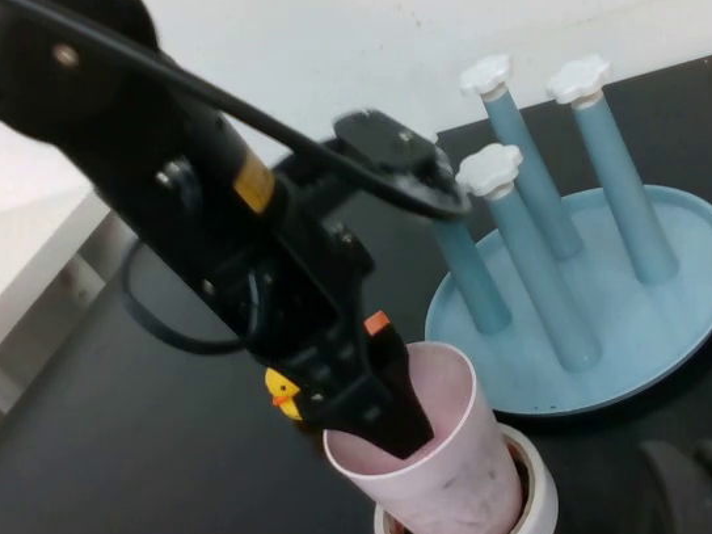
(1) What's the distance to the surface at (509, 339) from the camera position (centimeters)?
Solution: 46.6 centimeters
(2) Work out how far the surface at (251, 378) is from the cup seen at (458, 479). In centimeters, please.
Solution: 27.3 centimeters
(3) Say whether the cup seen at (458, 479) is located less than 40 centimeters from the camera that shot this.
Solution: yes
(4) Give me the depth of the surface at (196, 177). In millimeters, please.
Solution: 273 millimeters
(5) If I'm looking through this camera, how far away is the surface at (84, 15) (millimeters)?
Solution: 237 millimeters
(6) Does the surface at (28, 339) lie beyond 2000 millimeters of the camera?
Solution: no
